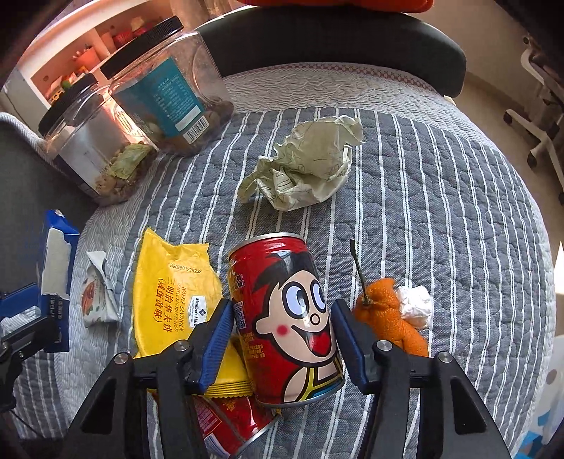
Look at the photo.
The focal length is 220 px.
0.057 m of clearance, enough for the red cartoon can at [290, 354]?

Yes.

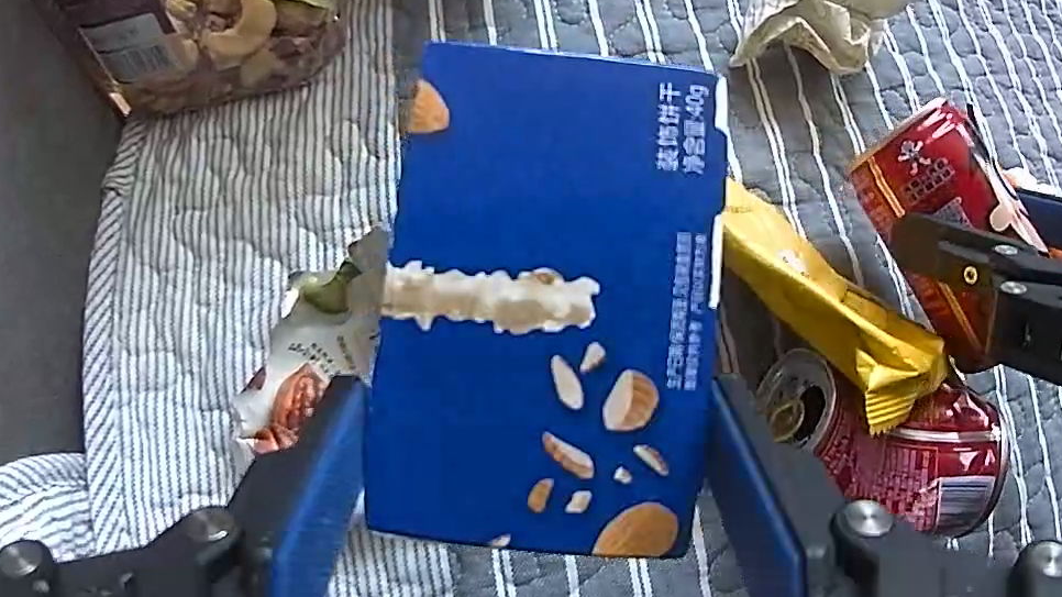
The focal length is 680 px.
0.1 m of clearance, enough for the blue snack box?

Yes.

